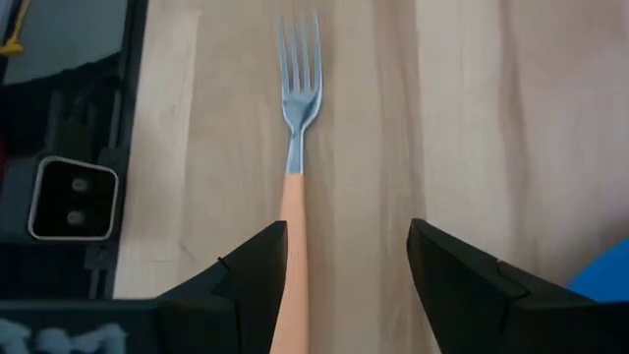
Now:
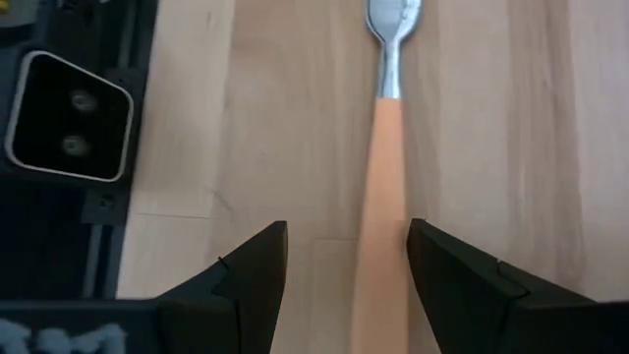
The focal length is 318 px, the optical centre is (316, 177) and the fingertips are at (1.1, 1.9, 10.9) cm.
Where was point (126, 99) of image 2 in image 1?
[113, 177]
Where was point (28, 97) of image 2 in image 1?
[43, 191]
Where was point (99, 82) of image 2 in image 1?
[93, 169]
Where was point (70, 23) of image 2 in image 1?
[72, 127]
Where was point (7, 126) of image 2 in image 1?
[29, 213]
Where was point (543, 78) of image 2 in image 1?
[404, 154]
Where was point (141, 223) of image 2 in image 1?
[127, 266]
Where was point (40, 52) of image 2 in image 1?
[52, 158]
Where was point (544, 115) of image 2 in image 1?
[404, 181]
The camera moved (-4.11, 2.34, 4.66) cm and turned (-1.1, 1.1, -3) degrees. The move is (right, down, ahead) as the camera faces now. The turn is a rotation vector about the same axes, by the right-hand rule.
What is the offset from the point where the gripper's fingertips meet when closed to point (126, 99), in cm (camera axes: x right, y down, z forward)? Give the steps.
In image 1: (113, 177)
Lens distortion: small
With the camera's turn undone = (113, 177) rotated by (1.1, -1.1, 3) degrees = (105, 160)
Parallax in y = 160 - 99 = 61 px
Pixels from centre = 160 - 177 = -17 px
Depth = (focal length * move down - pixels from centre * move ahead) / parallax = (318 * 2.34 - (-17) * 4.66) / 61 = (744.12 - (-79.22)) / 61 = 823.34 / 61 = 13.5 cm
Right of the camera = (x - centre x) * depth / focal length = (126 - 316) * 13.5 / 318 = -8.1 cm
Down from the camera = (y - centre y) * depth / focal length = (99 - 177) * 13.5 / 318 = -3.3 cm
From the fingertips = (right, down, depth) - fingertips = (-8.1, -3.3, 13.5) - (1.1, 1.9, 10.9) = (-9.2, -5.2, 2.6) cm
Is that point where the fingertips would close? no
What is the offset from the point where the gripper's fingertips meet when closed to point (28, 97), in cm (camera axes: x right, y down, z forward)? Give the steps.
In image 1: (43, 191)
Lens distortion: small
With the camera's turn undone = (43, 191) rotated by (1.1, -1.1, 3) degrees = (32, 170)
Parallax in y = 170 - 97 = 73 px
Pixels from centre = 170 - 177 = -7 px
Depth = (focal length * move down - pixels from centre * move ahead) / parallax = (318 * 2.34 - (-7) * 4.66) / 73 = (744.12 - (-32.62)) / 73 = 776.74 / 73 = 10.6 cm
Right of the camera = (x - centre x) * depth / focal length = (28 - 316) * 10.6 / 318 = -9.6 cm
Down from the camera = (y - centre y) * depth / focal length = (97 - 177) * 10.6 / 318 = -2.7 cm
From the fingertips = (right, down, depth) - fingertips = (-9.6, -2.7, 10.6) - (1.1, 1.9, 10.9) = (-10.7, -4.6, -0.3) cm
Is that point where the fingertips would close? no
